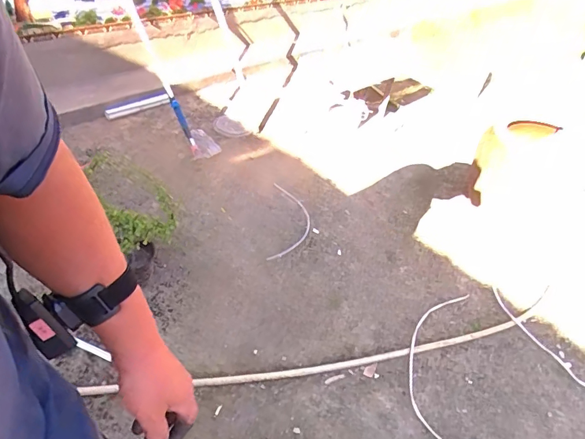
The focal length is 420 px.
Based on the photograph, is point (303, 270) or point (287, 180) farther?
point (287, 180)

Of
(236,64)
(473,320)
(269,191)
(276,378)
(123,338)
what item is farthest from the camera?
(236,64)

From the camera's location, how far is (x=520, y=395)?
4.234 feet

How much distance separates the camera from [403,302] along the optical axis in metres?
1.530

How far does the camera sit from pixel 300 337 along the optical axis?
1415 millimetres

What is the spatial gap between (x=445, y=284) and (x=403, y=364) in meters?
0.395

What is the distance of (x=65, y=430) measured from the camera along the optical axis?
0.450 m

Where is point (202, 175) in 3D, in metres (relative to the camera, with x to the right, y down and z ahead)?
(-0.450, -0.222, 2.119)

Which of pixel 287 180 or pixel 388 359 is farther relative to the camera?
pixel 287 180

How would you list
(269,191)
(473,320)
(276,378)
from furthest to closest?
(269,191)
(473,320)
(276,378)

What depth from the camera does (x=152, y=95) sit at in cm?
219.7

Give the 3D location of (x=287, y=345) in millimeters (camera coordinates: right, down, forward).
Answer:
(-16, 414, 1394)

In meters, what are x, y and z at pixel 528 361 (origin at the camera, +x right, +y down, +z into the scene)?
(0.767, 0.462, 1.378)

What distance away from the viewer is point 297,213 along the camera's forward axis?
1.877 metres

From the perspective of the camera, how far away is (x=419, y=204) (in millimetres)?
1895

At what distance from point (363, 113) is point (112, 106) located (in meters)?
1.351

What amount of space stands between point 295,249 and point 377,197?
519 millimetres

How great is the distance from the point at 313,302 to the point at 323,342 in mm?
163

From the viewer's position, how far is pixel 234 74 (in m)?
2.797

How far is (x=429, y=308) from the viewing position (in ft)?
4.958

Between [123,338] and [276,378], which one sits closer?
[123,338]

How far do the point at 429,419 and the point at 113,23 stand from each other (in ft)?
8.354

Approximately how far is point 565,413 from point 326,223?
104.8cm
